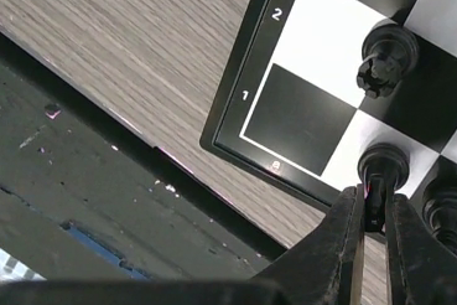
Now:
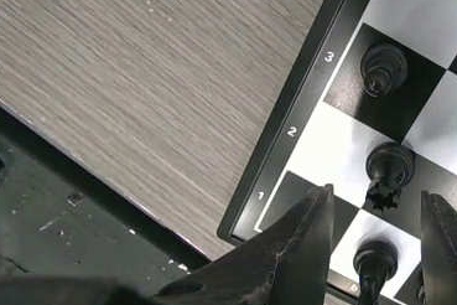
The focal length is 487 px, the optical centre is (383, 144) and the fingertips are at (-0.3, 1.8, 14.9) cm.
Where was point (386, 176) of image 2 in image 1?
[383, 54]
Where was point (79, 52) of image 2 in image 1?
out of view
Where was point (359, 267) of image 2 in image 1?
[365, 169]
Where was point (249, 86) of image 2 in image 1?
out of view
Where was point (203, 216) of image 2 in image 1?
[188, 128]
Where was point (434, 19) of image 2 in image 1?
out of view
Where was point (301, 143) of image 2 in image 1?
[287, 28]
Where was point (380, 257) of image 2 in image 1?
[389, 158]
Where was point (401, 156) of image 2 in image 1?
[404, 38]
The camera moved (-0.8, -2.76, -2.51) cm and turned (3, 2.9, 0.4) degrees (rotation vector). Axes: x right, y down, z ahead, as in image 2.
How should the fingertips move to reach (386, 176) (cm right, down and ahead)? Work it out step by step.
In image 1: (383, 54)
Lens distortion: small
Corrected for the turn = (383, 54) rotated by (-3, -2.9, -0.4) degrees = (358, 80)
Disparity in y = 80 - 176 = -96 px
Pixels from centre = 80 - 144 = -64 px
Depth = (focal length * move down - pixels from centre * move ahead) / disparity = (487 * (-2.76) - (-64) * (-2.51)) / (-96) = (-1344.12 - 160.64) / (-96) = -1504.76 / (-96) = 15.7 cm
Right of the camera = (x - centre x) * depth / focal length = (386 - 383) * 15.7 / 487 = 0.1 cm
Down from the camera = (y - centre y) * depth / focal length = (176 - 144) * 15.7 / 487 = 1.0 cm
Offset = (right, down, depth) - fingertips = (0.1, 1.0, 15.7) - (-0.3, 1.8, 14.9) = (0.4, -0.8, 0.8) cm
Between the fingers? maybe
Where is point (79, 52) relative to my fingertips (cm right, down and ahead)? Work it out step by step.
In image 1: out of view, so can't triangulate
Depth by eye ~ 19.0 cm
Right of the camera = (x - centre x) * depth / focal length = (79 - 383) * 19.0 / 487 = -11.9 cm
Down from the camera = (y - centre y) * depth / focal length = (52 - 144) * 19.0 / 487 = -3.6 cm
Offset = (right, down, depth) - fingertips = (-11.9, -3.6, 19.0) - (-0.3, 1.8, 14.9) = (-11.6, -5.4, 4.1) cm
Between the fingers? no
